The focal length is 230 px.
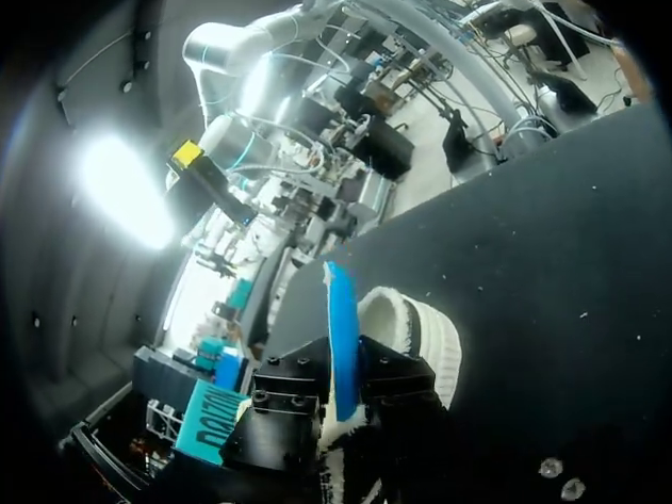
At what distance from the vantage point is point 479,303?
0.122m

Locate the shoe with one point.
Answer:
(426, 336)

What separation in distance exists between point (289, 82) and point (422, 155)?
169.16 inches

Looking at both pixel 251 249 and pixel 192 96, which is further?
pixel 251 249

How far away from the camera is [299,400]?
6.6 cm

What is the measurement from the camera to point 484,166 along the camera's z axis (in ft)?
2.311

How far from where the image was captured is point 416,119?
7.890 feet

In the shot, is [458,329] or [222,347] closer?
[458,329]

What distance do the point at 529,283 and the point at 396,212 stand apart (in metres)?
1.814

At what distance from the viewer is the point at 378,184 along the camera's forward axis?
1.992m

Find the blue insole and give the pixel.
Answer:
(343,331)

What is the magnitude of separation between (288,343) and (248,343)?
0.806 m

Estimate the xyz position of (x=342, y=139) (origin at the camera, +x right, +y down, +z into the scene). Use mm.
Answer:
(57, -1136, 2067)

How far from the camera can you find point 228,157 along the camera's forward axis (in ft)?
1.304

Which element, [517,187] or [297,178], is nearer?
[517,187]

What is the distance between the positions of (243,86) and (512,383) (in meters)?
4.668

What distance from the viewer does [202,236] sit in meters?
1.231

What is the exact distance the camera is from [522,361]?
7.7 centimetres

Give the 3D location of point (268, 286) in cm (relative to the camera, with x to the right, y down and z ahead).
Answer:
(-36.6, 18.4, 118.1)
